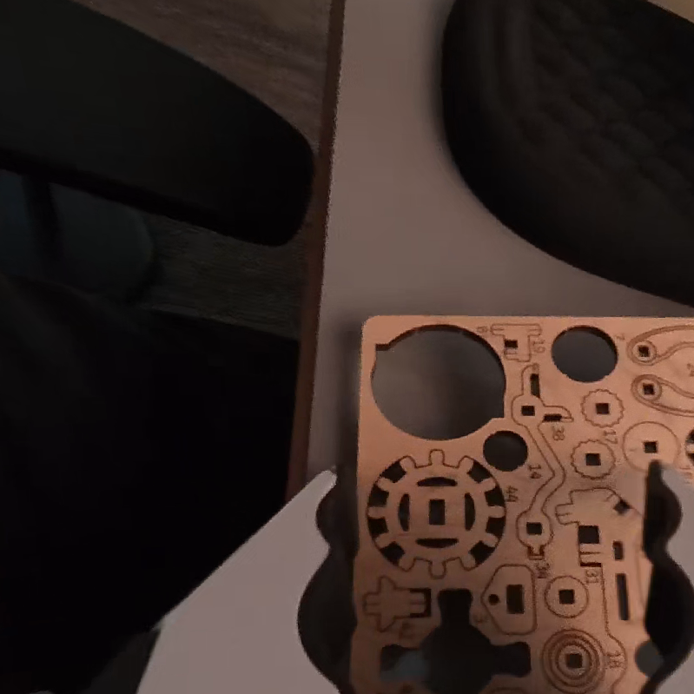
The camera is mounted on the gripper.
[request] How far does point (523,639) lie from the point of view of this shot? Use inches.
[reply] Roughly 5 inches.
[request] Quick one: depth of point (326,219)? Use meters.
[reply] Roughly 0.21 meters.
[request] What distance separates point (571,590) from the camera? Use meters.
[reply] Roughly 0.14 meters.
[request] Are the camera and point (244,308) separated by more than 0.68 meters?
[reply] Yes.
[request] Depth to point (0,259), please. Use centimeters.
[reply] Roughly 102 centimeters.
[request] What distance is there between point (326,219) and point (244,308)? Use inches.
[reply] Roughly 36 inches.
